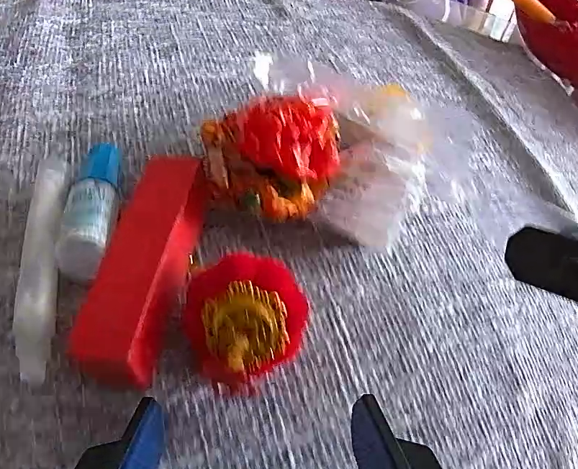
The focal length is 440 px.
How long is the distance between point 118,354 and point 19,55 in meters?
0.201

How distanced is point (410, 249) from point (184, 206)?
0.326 ft

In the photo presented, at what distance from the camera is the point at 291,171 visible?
0.440ft

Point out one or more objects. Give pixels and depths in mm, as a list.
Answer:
- small blue-capped bottle (92, 213): 131 mm
- red box (135, 271): 118 mm
- white plastic strip (38, 264): 123 mm

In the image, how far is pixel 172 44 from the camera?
0.787 ft

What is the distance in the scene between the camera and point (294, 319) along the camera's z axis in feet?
0.398

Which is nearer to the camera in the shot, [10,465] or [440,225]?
[10,465]

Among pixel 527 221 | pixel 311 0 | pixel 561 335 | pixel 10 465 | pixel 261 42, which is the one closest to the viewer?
pixel 10 465

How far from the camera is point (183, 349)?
131mm

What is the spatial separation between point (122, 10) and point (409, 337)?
26.5cm

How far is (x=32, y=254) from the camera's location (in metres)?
0.125

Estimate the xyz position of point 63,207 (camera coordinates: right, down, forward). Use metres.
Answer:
(-0.079, -0.011, 0.143)

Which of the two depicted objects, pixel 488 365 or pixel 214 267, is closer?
pixel 214 267

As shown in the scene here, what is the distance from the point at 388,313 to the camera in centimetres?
16.1

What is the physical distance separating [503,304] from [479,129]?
0.143 meters

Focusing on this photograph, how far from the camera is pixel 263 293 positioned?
0.117m

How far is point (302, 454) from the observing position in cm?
12.0

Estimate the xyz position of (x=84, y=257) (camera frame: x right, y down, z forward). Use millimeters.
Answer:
(-62, 6, 126)
